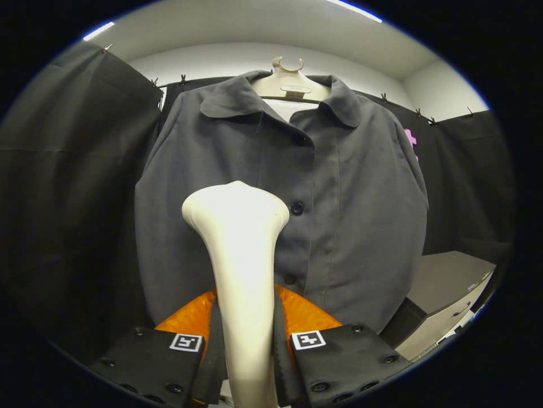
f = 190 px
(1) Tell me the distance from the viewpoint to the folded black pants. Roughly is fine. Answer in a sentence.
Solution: I'd need a view that shows the folded black pants, and this one doesn't.
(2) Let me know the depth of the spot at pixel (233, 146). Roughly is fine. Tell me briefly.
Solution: Somewhere near 230 mm.
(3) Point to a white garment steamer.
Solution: (238, 249)
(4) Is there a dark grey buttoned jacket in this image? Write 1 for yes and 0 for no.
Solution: 1
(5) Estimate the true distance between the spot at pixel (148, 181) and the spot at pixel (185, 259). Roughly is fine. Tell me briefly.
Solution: roughly 127 mm
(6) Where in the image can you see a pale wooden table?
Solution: I can't answer that: there isn't a pale wooden table in the photo.
